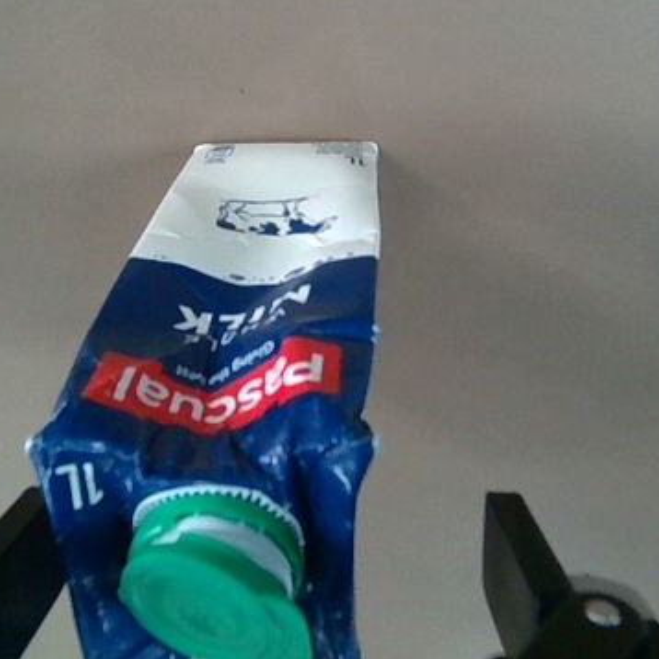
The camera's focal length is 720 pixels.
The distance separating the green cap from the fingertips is 54mm.
